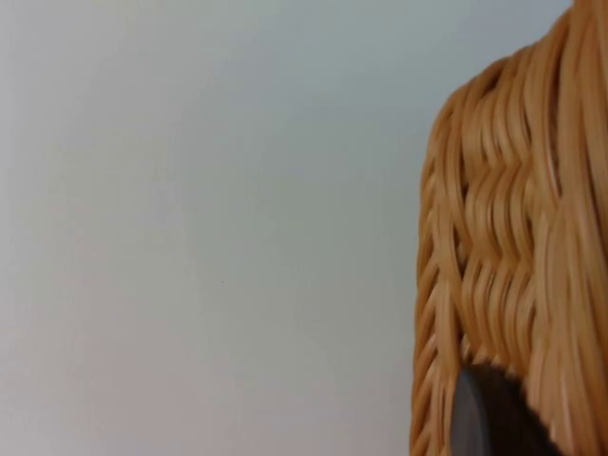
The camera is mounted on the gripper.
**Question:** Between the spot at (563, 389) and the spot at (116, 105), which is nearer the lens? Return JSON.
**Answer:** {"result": "spot at (563, 389)"}

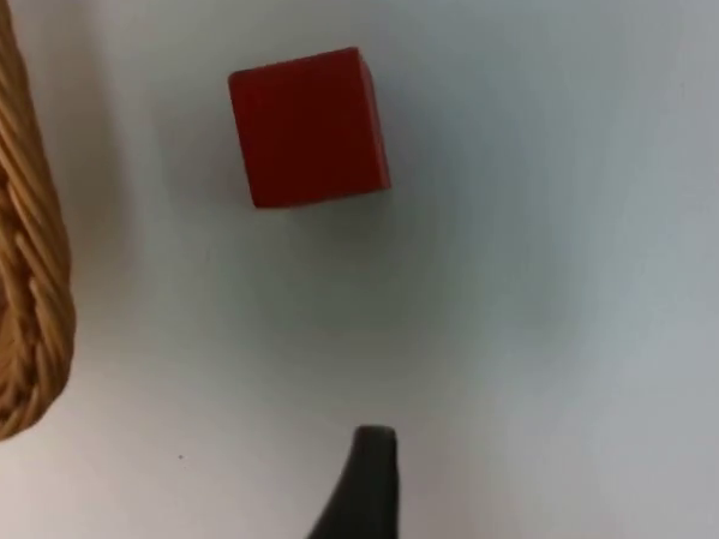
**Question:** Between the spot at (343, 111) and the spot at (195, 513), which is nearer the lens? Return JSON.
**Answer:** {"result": "spot at (343, 111)"}

